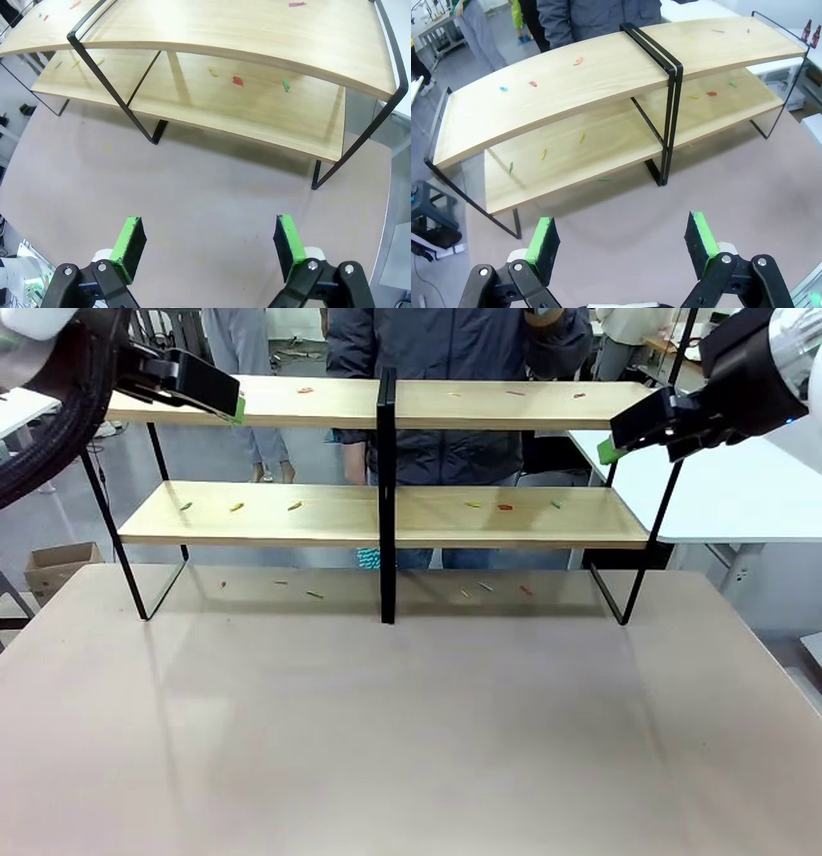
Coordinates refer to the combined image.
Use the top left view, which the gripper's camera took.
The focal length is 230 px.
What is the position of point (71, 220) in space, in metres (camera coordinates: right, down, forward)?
(-0.366, 0.170, 0.543)

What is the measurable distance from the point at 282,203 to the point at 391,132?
4.719ft

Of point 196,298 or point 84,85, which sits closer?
point 196,298

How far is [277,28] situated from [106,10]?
25.6 centimetres

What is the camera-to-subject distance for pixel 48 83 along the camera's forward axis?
20.85 inches

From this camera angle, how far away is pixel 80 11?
31.4 cm

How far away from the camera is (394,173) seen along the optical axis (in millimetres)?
1206

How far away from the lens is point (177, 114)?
405 mm

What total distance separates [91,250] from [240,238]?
1.220ft

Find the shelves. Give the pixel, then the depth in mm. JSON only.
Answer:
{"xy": [244, 38], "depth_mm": 211}

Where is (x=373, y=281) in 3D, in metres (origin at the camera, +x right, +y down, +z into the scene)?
(1.058, 0.780, 1.023)

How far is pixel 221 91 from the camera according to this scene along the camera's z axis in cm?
40.8

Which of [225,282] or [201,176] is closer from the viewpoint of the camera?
[225,282]

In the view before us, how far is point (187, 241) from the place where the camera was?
1.574 feet

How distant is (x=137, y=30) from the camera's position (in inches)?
9.67

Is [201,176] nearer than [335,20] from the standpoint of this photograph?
No

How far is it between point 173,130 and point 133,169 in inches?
5.58

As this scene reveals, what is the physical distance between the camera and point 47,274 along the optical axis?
2.043 ft
